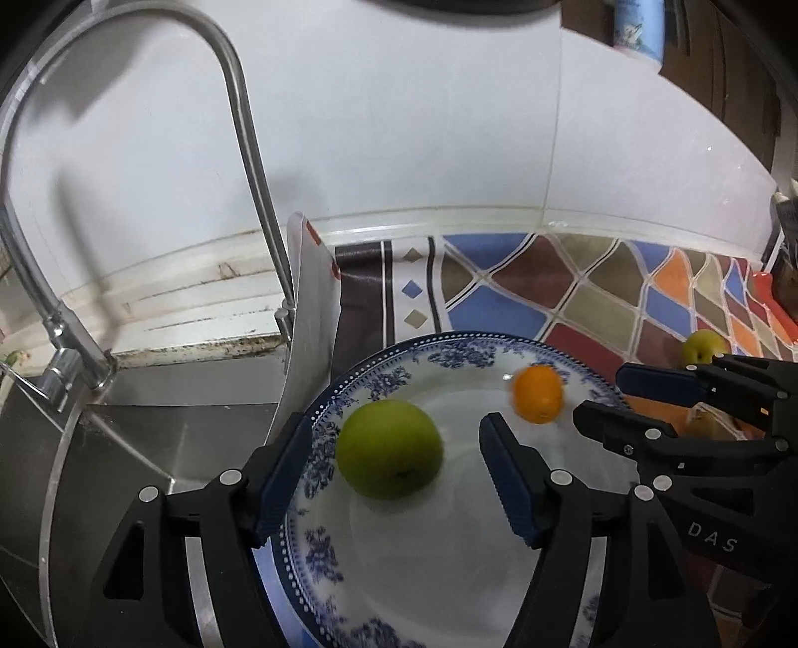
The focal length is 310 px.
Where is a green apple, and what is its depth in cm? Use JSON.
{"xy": [389, 446], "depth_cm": 12.1}
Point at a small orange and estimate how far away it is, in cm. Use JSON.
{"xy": [536, 386], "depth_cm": 15.6}
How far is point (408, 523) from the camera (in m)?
0.133
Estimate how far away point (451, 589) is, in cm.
10.7
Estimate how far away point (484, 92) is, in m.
0.175
